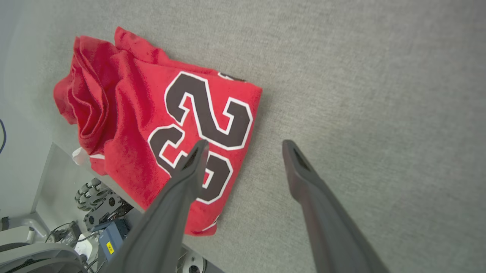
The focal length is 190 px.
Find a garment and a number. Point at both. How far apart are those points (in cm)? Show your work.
Garment: pixel (147, 102), depth ~ 17.8 cm
Number: pixel (188, 86), depth ~ 16.1 cm
Offset across the image ~ 4.5 cm
Depth offset = 17.8 - 16.1 = 1.7 cm
Distance = sqrt(offset across the image**2 + depth offset**2) = sqrt(4.5**2 + 1.7**2) = 4.8 cm
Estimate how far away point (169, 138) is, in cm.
16.7
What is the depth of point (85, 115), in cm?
18.2
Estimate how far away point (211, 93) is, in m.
0.15
